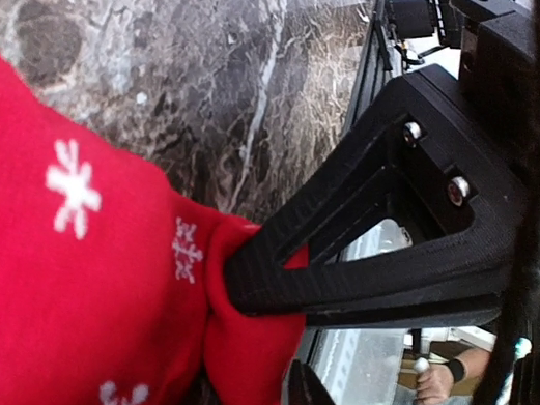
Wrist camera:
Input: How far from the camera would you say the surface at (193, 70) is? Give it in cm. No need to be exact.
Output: 9 centimetres
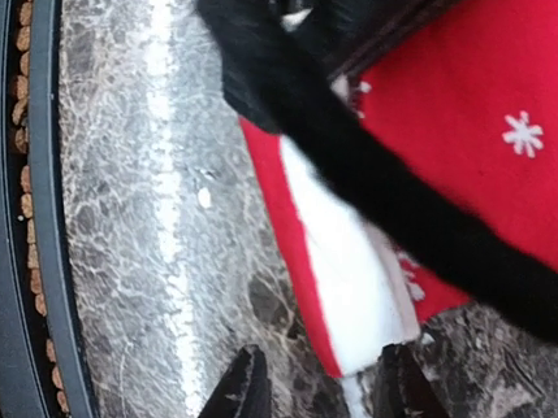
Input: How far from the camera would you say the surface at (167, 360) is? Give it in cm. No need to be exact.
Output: 12 centimetres
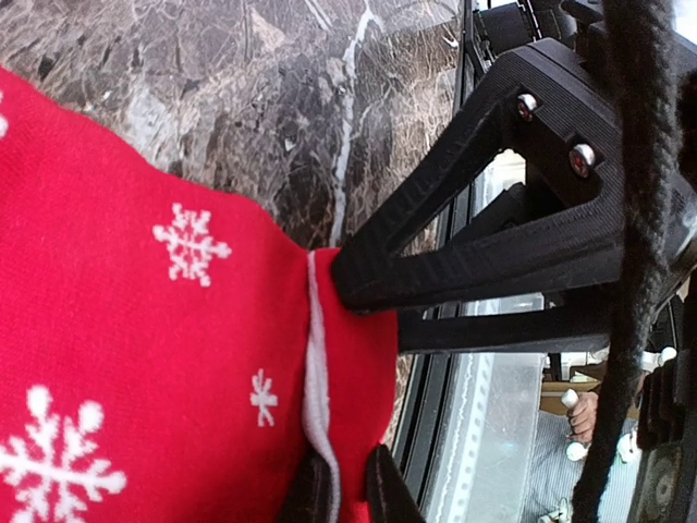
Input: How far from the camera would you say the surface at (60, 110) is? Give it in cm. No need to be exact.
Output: 5 centimetres
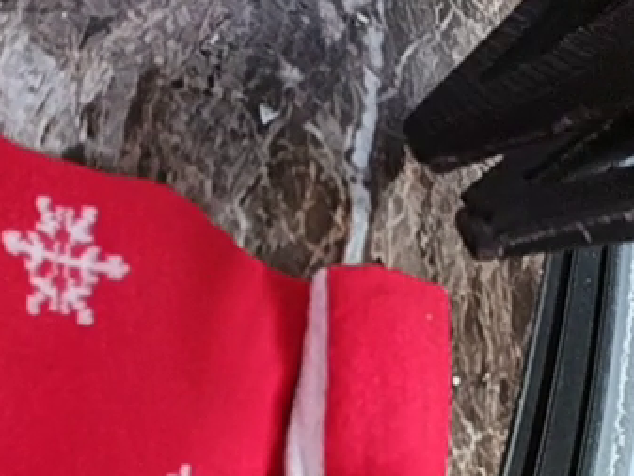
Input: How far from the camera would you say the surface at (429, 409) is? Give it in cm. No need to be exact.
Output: 9 centimetres
